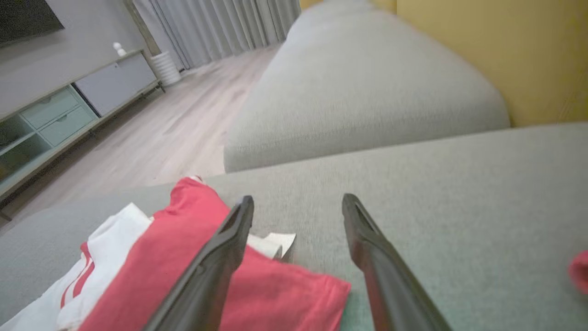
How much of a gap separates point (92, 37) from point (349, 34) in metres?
2.806

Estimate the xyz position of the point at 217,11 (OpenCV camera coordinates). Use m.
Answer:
(-1.011, -2.286, 2.940)

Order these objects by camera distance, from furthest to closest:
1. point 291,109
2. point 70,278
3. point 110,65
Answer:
point 110,65
point 291,109
point 70,278

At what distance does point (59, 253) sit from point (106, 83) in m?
2.371

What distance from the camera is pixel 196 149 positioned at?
1.286 metres

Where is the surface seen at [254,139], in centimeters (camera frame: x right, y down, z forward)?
(-8.1, -9.0, 45.9)

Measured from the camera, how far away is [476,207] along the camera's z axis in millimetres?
180

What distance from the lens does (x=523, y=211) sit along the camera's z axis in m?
0.166

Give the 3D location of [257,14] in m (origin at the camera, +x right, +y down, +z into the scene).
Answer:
(-0.488, -2.214, 2.924)

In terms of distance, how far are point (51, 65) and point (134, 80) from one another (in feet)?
2.074

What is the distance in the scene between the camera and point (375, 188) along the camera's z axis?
0.225 meters

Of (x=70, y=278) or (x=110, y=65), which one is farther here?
(x=110, y=65)

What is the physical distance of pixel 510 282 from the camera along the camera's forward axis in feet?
0.437

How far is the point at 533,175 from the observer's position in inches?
7.53

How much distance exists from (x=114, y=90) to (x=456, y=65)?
8.559ft

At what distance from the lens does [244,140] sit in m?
0.468

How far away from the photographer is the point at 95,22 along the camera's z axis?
7.264 ft

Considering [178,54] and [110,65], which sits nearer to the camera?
[110,65]

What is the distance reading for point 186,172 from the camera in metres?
1.118

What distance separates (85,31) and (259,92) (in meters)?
2.783

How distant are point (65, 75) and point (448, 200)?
9.733 feet

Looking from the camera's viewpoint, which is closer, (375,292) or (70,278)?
(375,292)

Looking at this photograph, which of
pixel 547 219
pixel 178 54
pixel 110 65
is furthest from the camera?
pixel 178 54
